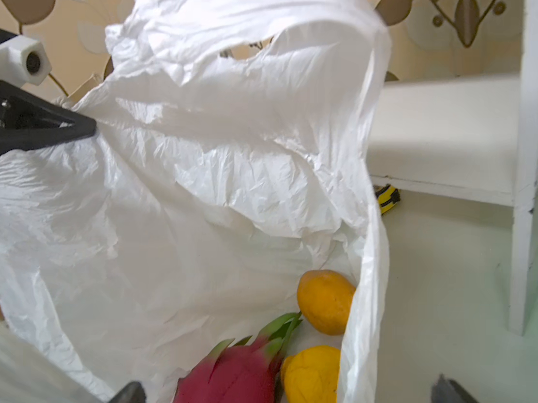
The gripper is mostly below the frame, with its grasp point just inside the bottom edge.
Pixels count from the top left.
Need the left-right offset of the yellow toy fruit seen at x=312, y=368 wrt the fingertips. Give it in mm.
About 23 millimetres to the right.

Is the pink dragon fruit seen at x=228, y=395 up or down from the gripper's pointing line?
It's down in the gripper's frame.

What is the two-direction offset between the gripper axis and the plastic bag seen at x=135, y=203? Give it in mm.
It's 137 millimetres to the left and 36 millimetres down.

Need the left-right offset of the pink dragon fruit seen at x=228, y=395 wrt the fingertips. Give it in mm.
About 53 millimetres to the left.

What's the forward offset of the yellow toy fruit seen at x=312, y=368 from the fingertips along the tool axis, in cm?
About 14.2 centimetres along the axis.

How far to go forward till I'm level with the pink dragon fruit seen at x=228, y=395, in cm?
About 13.1 centimetres, forward only.

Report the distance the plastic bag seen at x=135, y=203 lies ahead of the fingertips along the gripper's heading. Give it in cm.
20.6 centimetres more.

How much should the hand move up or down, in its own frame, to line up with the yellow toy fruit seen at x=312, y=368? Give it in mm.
It's 163 millimetres down in the gripper's frame.

